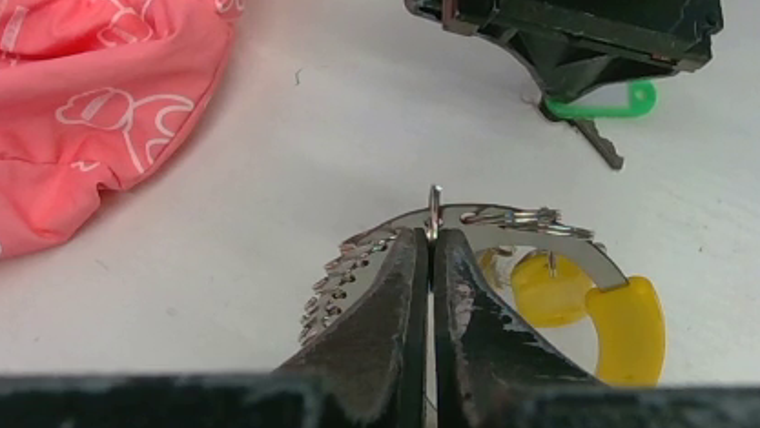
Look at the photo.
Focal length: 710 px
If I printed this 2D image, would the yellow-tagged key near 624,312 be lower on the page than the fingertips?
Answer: yes
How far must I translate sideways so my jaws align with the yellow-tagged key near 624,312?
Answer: right: 48 mm
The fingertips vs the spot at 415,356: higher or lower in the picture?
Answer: higher
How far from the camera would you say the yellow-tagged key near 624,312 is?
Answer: about 180 mm
